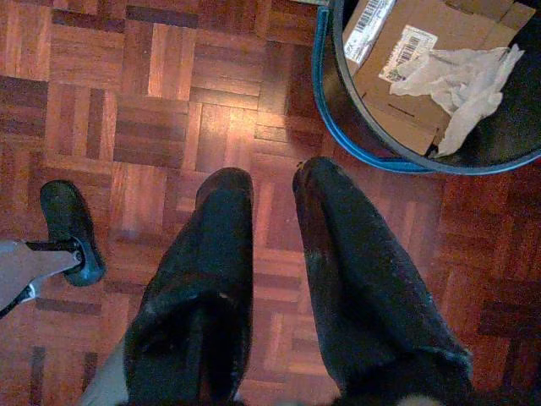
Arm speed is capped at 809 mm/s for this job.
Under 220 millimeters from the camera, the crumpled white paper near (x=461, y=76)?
Nope.
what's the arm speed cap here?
809 mm/s
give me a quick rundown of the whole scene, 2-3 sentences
It's a top-down view of a reddish-brown parquet floor with a patch of light reflecting near the middle. A round dark container with a blue rim sits at the upper right with cardboard and crumpled white material inside, and a dark shoe-like shape is at the left edge. The gripper's two black fingers reach in from the bottom and are holding nothing.
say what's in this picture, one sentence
Two dark gripper fingers point down over a wood parquet floor, with a round dark container holding cardboard and a crumpled white piece at top right, and a dark shoe-like object at left.
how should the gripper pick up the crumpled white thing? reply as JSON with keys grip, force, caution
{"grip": "pinch a raised fold from above", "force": "light", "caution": "it looks thin and may tear, and keep the fingers clear of the container rim"}
